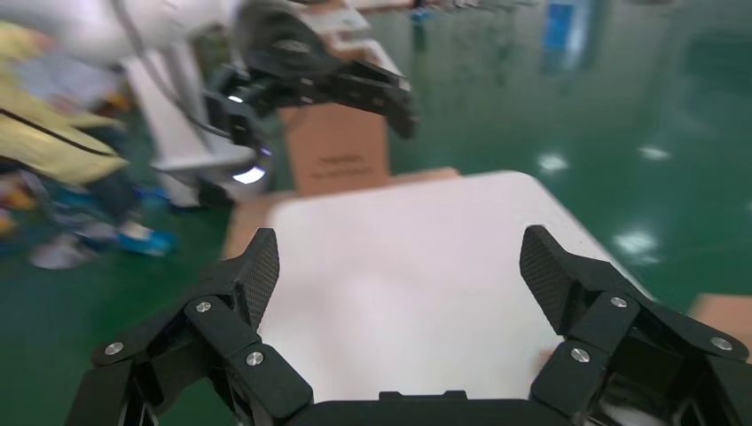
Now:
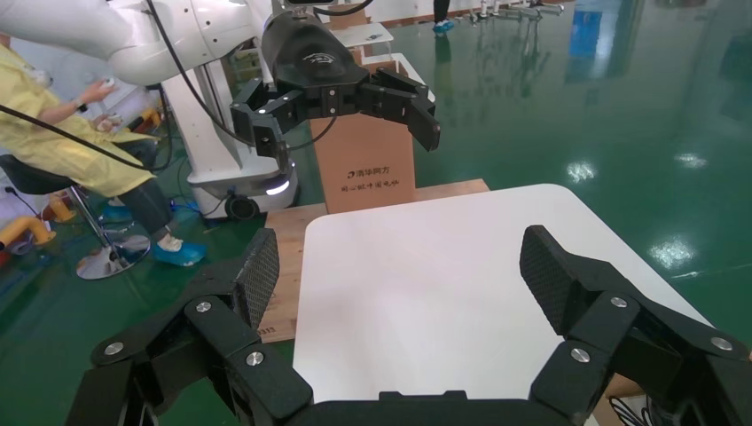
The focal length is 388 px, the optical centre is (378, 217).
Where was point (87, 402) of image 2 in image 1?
on the gripper
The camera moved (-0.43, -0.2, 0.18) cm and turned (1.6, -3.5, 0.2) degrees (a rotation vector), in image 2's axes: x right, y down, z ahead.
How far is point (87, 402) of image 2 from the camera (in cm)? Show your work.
In image 1: it moves with the camera, so can't triangulate
Depth by eye ≈ 7.3 cm
